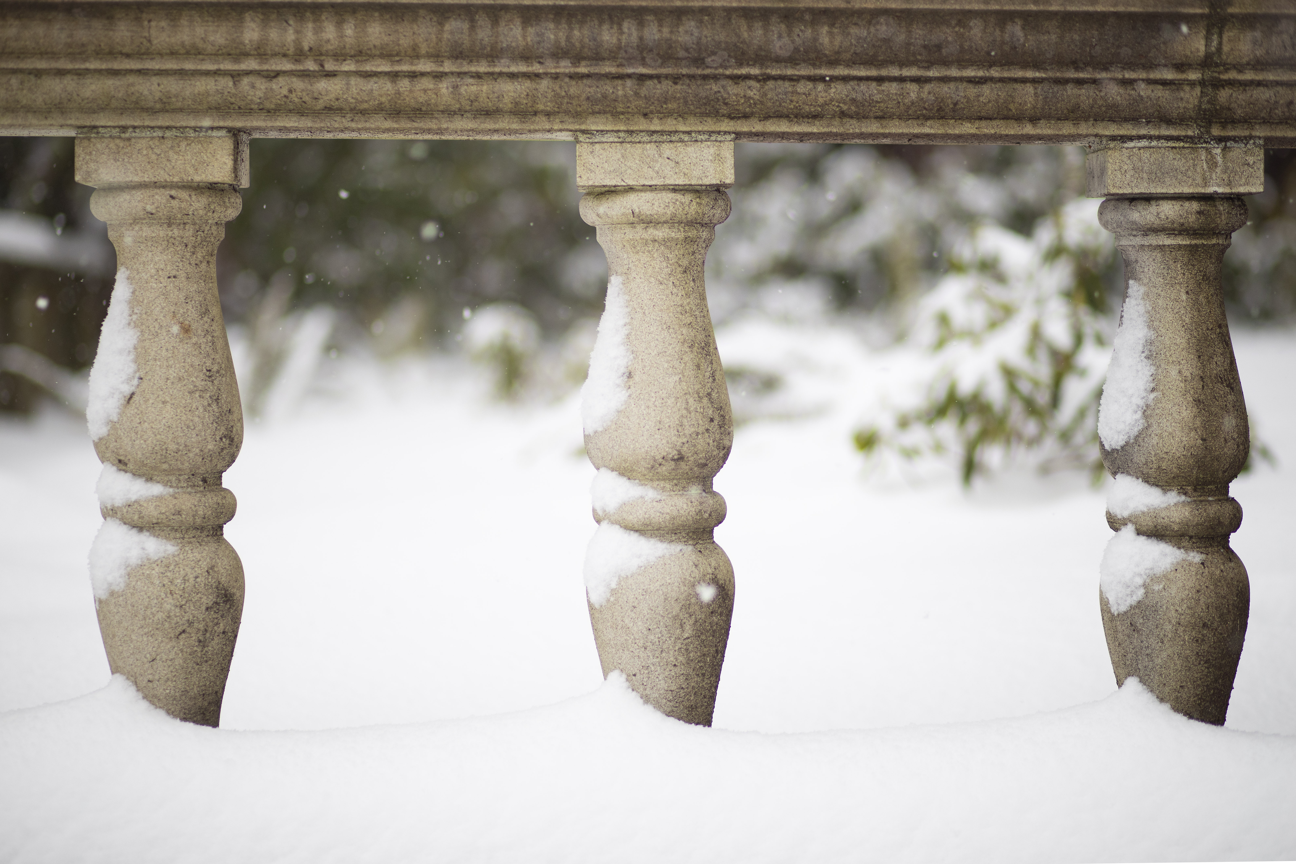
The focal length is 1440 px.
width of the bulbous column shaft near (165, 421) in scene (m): 0.13
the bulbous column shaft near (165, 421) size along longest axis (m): 0.52
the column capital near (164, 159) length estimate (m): 0.15
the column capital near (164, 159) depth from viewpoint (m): 1.31
